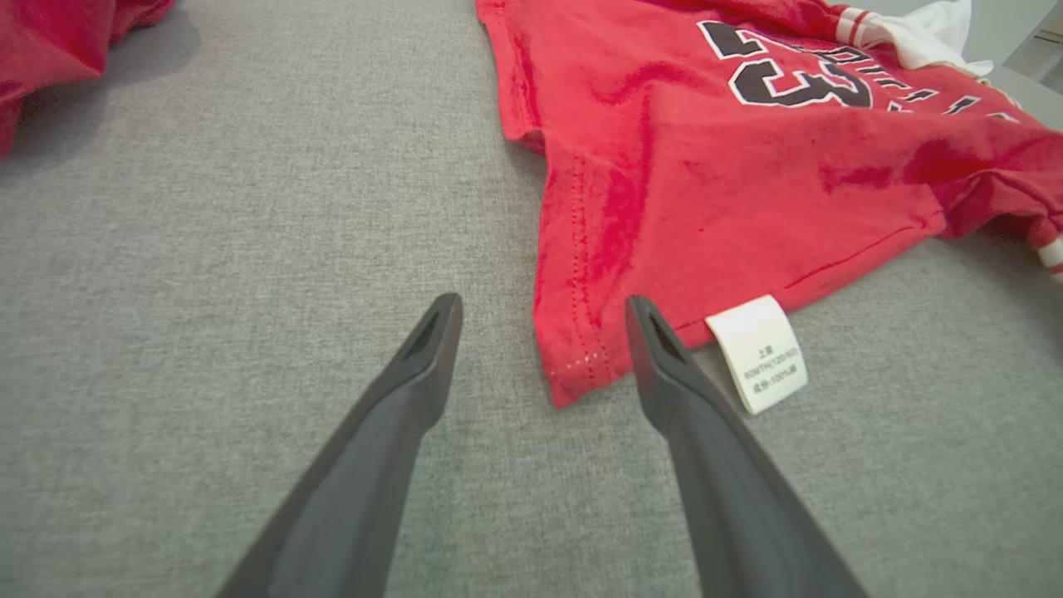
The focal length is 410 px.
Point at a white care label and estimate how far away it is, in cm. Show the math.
Position in the image: (761, 352)
Edge pixels: (740, 305), (782, 399)
Size in pixels = √((782 - 740)² + (399 - 305)²) = 103 px
Actual size ≈ 3.2 cm
Distance = focal length · actual size / size in pixels = 410 · 3.2 / 103 = 12.7 cm
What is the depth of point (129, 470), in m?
0.096
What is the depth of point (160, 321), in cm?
11.5
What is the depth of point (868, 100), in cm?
21.1
